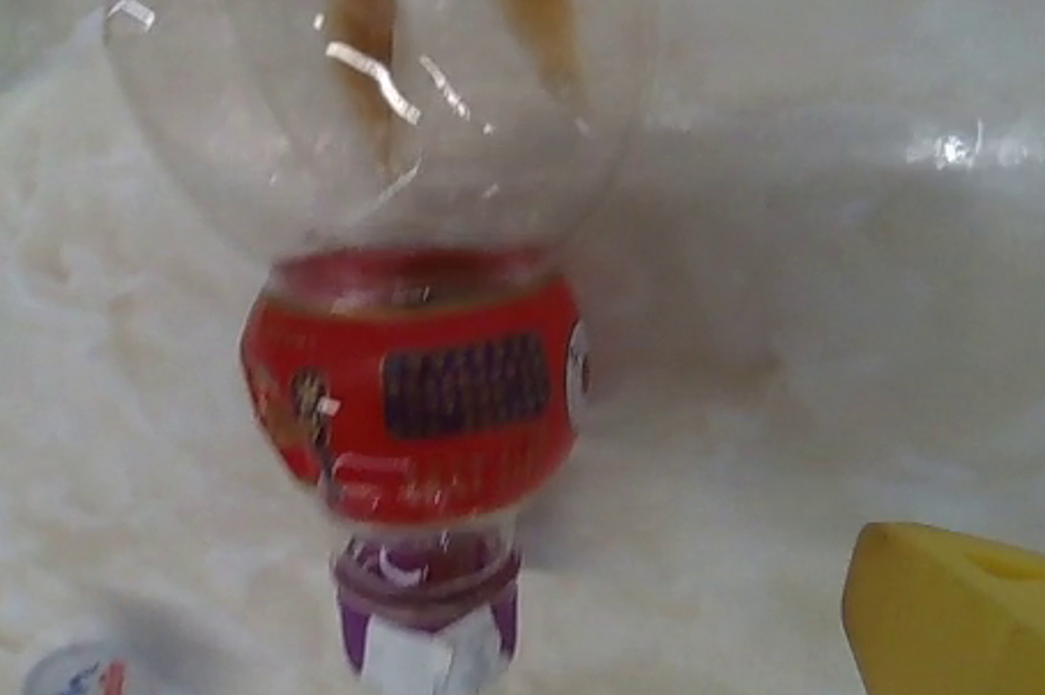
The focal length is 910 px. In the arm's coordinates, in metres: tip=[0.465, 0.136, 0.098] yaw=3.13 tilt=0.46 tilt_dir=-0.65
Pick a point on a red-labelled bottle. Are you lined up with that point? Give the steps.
Red-labelled bottle: at (410, 383)
Going straight down, the gripper lands at: (499, 436)
Error right in the image: about -0.012 m
Error up in the image: about 0.008 m
Image right, in the arm's axes = (cos(yaw), sin(yaw)) = (cos(3.13), sin(3.13)) = (-1.000, 0.012)
Image up, in the arm's axes = (-sin(yaw), cos(yaw)) = (-0.012, -1.000)
Move = error right * image right + error up * image up = -0.012 * (-1.000, 0.012) + 0.008 * (-0.012, -1.000) = (0.012, -0.008) m
Target = tip + move = (0.465, 0.136) + (0.012, -0.008) = (0.477, 0.128) m
Distance to move = sqrt(0.012^2 + (-0.008)^2) = 0.014 m
Lined up (within 0.02 m)? 0.014 < 0.02, so yes
